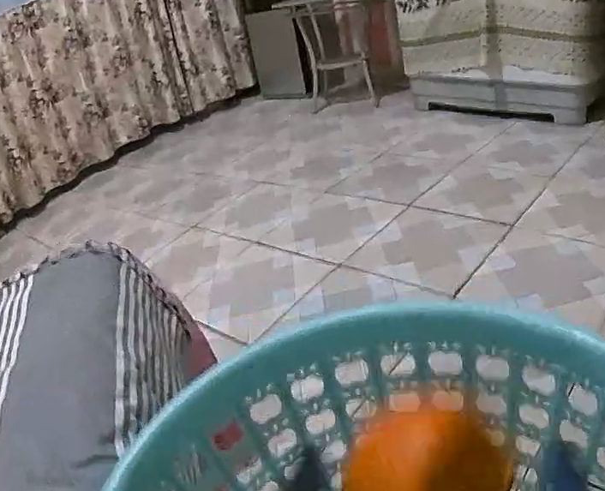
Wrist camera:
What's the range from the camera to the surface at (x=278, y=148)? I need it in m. ~2.061 metres
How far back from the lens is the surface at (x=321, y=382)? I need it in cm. ~25.8 centimetres
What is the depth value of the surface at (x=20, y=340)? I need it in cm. ~36.1 centimetres
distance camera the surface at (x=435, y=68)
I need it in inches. ~75.9 inches
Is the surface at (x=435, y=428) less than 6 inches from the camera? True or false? true
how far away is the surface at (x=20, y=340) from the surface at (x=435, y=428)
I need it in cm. ~35.6 centimetres
